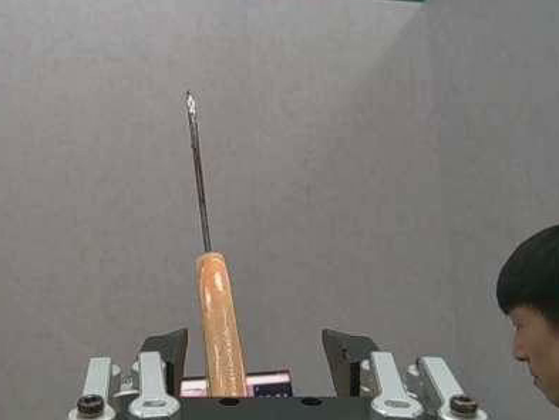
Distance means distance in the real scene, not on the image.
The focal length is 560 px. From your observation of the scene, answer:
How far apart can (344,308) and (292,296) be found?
168 millimetres

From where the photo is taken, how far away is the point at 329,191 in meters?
1.753

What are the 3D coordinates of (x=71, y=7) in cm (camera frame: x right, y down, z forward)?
(-62.5, -61.0, 163.2)

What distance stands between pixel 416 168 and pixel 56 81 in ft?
3.775

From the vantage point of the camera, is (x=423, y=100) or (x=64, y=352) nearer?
(x=64, y=352)

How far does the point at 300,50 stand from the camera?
71.44 inches

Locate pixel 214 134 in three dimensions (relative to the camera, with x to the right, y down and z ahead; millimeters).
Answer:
(-200, -228, 1683)

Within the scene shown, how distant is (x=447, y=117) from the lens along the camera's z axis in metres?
1.839

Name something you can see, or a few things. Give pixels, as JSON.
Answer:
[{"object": "wooden hanger", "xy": [221, 323]}]

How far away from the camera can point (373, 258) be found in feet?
5.750

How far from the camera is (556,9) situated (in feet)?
4.598

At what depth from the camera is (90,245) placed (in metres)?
1.525

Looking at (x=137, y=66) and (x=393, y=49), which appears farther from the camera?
(x=393, y=49)

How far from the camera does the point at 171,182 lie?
162.0 centimetres

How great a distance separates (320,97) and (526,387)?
1015mm

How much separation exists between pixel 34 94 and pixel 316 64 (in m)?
0.876

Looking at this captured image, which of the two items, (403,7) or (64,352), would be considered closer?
(64,352)

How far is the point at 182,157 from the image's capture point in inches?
63.97
